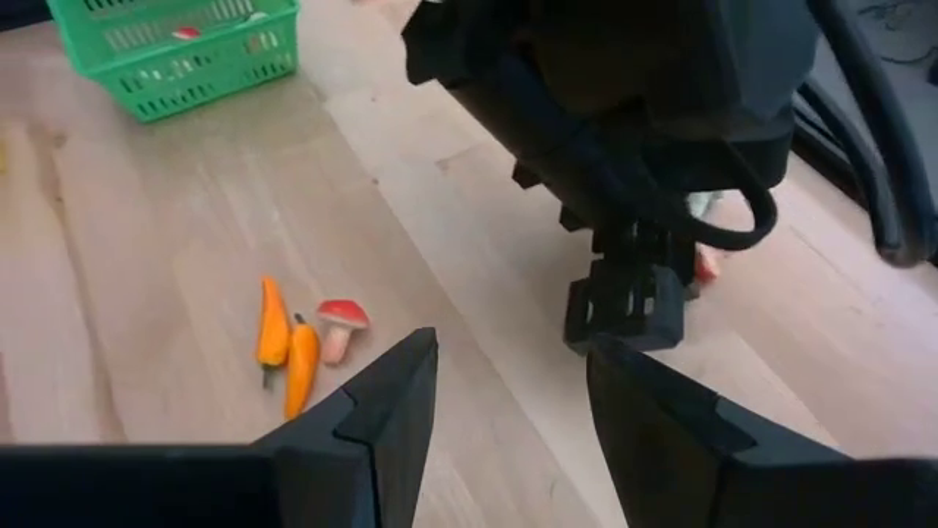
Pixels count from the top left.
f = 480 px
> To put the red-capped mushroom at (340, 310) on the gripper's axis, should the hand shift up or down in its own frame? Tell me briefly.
Move down.
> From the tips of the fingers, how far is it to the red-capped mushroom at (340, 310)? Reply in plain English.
Straight-line range from the fingertips to the red-capped mushroom at (340, 310): 17.3 cm.
